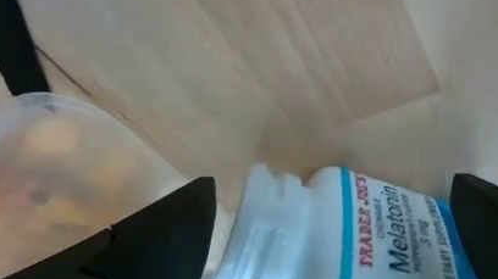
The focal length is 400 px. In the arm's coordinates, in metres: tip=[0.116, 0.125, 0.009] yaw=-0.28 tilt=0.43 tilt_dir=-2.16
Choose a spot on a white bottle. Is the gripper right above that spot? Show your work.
White bottle: at (342, 252)
Going straight down, the gripper lands at: (351, 144)
Offset right in the picture ≈ 0.001 m
Offset up in the picture ≈ -0.009 m
Picture right, in the arm's axes = (cos(yaw), sin(yaw)) = (cos(-0.28), sin(-0.28)) = (0.961, -0.276)
Picture up, in the arm's axes = (-sin(yaw), cos(yaw)) = (0.276, 0.961)
Move = offset right × picture right + offset up × picture up = 0.001 × (0.961, -0.276) + (-0.009) × (0.276, 0.961) = (-0.002, -0.009) m
Goal = tip + move = (0.116, 0.125) + (-0.002, -0.009) = (0.114, 0.116) m
Length of the move = √((-0.002)² + (-0.009)²) = 0.009 m
Lined up (within 0.02 m)? 0.009 < 0.02, so yes
